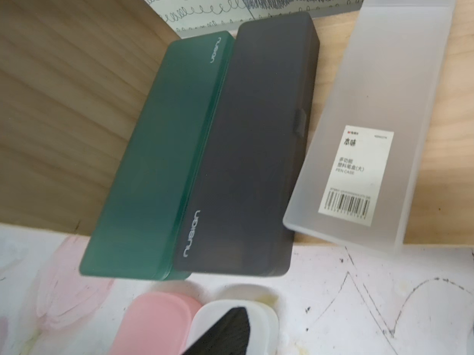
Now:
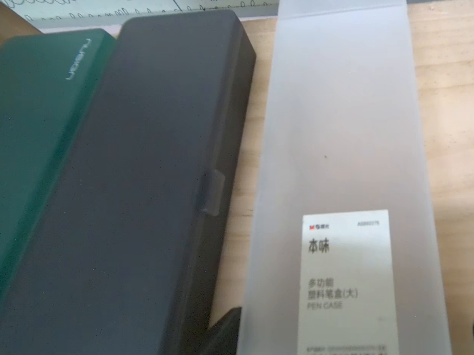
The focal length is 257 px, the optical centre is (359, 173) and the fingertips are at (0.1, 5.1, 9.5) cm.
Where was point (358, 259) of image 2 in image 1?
[369, 153]
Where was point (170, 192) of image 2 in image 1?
[277, 121]
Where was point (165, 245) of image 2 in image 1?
[277, 148]
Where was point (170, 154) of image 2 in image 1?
[276, 101]
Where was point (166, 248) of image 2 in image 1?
[278, 149]
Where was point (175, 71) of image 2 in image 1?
[274, 53]
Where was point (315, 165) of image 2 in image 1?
[362, 102]
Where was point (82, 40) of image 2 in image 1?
[216, 39]
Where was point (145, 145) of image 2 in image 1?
[261, 97]
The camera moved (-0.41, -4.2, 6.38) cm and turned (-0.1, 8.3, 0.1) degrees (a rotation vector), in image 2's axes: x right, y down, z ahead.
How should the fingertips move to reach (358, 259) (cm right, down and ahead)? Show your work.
In image 1: (369, 153)
Lens distortion: small
Without the rotation = (369, 153) rotated by (0.1, -8.3, -0.1) degrees = (332, 152)
Shift in y = 152 - 259 = -107 px
Pixels from centre = 152 - 173 = -21 px
Depth = (focal length × move down - pixels from centre × move ahead) / shift = (257 × (-4.2) - (-21) × 6.38) / (-107) = (-1079.4 - (-133.98)) / (-107) = -945.42 / (-107) = 8.8 cm
Right of the camera ≈ 0.0 cm
Down from the camera ≈ 2.8 cm
Offset = (right, down, depth) - fingertips = (0.0, 2.8, 8.8) - (0.1, 5.1, 9.5) = (-0.1, -2.3, -0.7) cm
If I closed now, would that point be between the fingertips? no
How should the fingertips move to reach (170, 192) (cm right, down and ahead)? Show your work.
In image 1: (277, 121)
Lens distortion: small
Without the rotation = (277, 121) rotated by (0.1, -8.3, -0.1) degrees = (234, 118)
Shift in y = 118 - 192 = -74 px
Pixels from centre = 118 - 173 = -55 px
Depth = (focal length × move down - pixels from centre × move ahead) / shift = (257 × (-4.2) - (-55) × 6.38) / (-74) = (-1079.4 - (-350.9)) / (-74) = -728.5 / (-74) = 9.8 cm
Right of the camera = (x - centre x) × depth / focal length = (170 - 359) × 9.8 / 257 = -7.2 cm
Down from the camera = (y - centre y) × depth / focal length = (192 - 173) × 9.8 / 257 = 0.7 cm
Offset = (right, down, depth) - fingertips = (-7.2, 0.7, 9.8) - (0.1, 5.1, 9.5) = (-7.3, -4.4, 0.3) cm
If I closed now, would that point be between the fingertips? no
